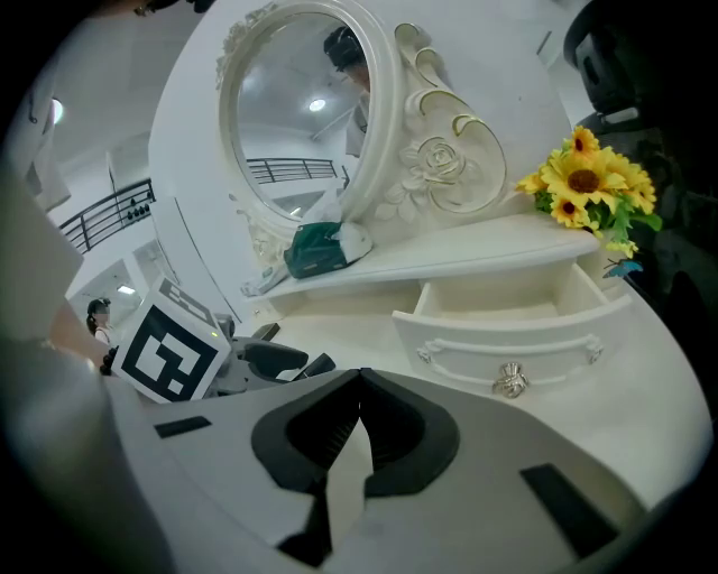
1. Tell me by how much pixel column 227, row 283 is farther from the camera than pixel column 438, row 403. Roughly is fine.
Roughly 982 mm.
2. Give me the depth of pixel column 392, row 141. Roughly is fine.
Roughly 197 mm.
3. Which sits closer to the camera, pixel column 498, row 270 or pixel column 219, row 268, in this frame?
Pixel column 498, row 270.
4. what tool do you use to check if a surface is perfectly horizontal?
a spirit level
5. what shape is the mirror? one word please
oval
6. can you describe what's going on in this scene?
a gripper is pointed at a white, ornate dressing table with a mirror and an open, empty-looking drawer. there are yellow artificial-looking flowers on the right and a green and white packet below the mirror. another gripper with a black and white marker cube is on the left, and people can be seen in the background and the mirror.
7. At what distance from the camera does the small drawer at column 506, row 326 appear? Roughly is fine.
Roughly 77 mm.
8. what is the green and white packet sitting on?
it's on the white shelf of the dressing table, just below the mirror.
